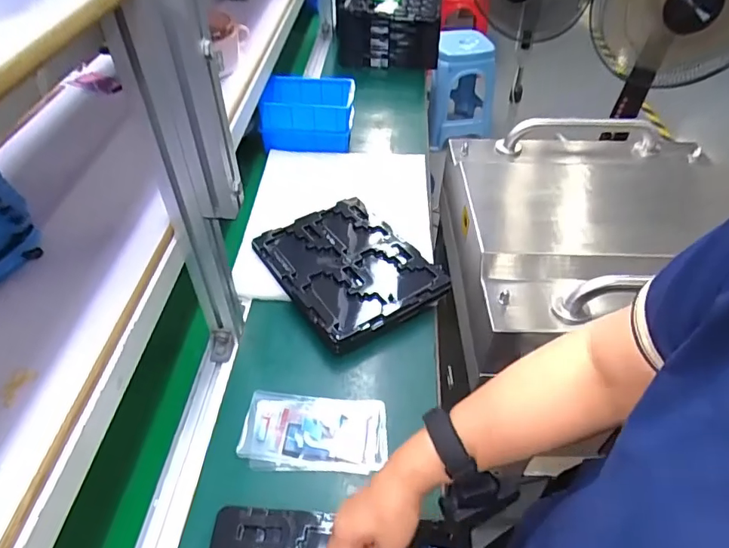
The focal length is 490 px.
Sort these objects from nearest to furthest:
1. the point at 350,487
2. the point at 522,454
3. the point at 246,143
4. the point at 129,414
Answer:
the point at 522,454, the point at 350,487, the point at 129,414, the point at 246,143

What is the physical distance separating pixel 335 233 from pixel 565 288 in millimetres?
381

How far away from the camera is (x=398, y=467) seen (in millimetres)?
450

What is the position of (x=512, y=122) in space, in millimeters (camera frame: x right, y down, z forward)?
(630, -644, 2107)

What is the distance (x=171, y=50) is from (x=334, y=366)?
0.452 m

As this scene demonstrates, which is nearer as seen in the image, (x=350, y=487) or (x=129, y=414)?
(x=350, y=487)

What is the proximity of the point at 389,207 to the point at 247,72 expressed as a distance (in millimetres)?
424

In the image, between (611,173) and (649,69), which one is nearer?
(611,173)

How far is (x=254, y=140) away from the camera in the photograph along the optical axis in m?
1.051

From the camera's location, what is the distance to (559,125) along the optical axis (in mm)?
958

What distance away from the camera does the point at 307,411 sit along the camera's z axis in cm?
65.4

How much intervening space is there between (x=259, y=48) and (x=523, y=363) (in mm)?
1175

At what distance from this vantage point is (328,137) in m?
1.045

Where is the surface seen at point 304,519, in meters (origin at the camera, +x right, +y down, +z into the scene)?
(-0.066, 0.269, 0.541)

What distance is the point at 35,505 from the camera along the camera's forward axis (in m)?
0.367

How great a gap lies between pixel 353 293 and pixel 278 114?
45.8cm

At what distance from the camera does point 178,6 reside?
1.306ft

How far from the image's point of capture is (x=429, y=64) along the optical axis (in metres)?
1.431

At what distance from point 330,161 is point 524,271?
531 millimetres

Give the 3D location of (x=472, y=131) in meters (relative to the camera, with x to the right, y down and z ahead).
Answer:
(0.550, -0.729, 2.533)

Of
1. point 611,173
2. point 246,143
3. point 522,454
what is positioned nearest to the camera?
point 522,454

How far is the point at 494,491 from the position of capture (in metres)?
0.449

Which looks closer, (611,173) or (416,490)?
(416,490)
